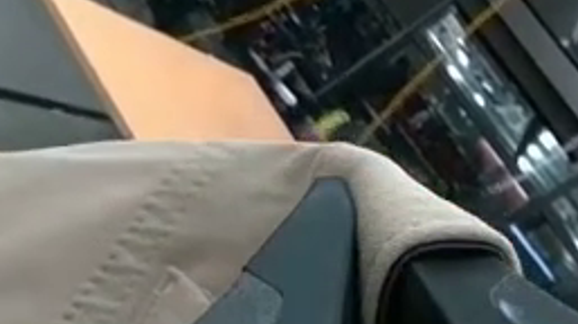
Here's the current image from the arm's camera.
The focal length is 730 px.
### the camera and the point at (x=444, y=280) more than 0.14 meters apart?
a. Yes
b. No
b

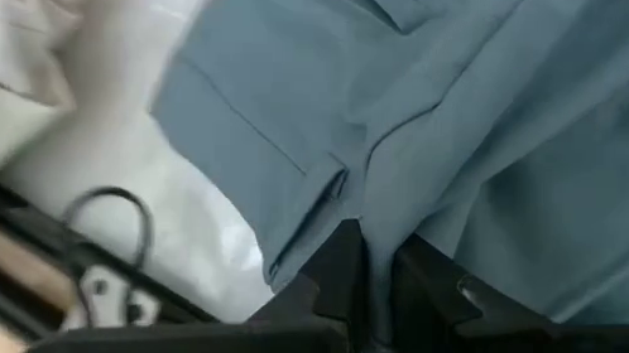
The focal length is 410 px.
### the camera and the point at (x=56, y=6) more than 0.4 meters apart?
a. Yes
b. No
b

